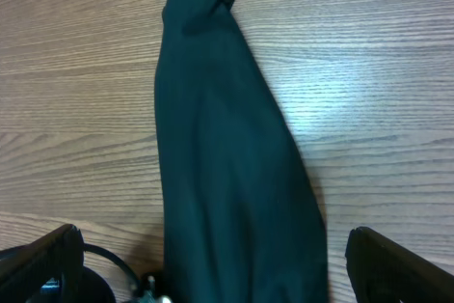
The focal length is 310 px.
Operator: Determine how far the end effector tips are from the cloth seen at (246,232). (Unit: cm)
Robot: 27.0 cm in a straight line.
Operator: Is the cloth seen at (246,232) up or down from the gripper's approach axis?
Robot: Go down.
